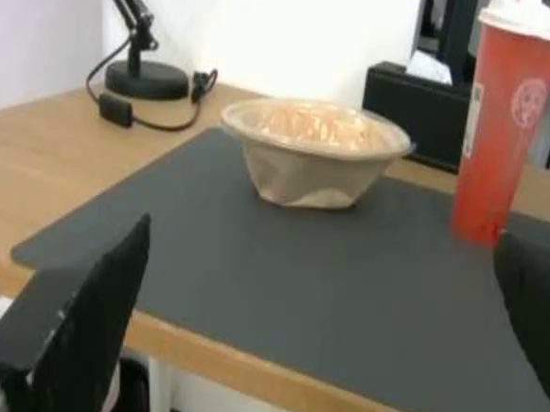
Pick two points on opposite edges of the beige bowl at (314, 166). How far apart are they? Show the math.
Real size ≈ 12.2 cm
Endpoints: (312, 206), (318, 102)
Size in pixels = √((318 − 312)² + (206 − 102)²) = 104 px
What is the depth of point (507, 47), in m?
0.44
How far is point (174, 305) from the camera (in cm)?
33.6
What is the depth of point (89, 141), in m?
0.58
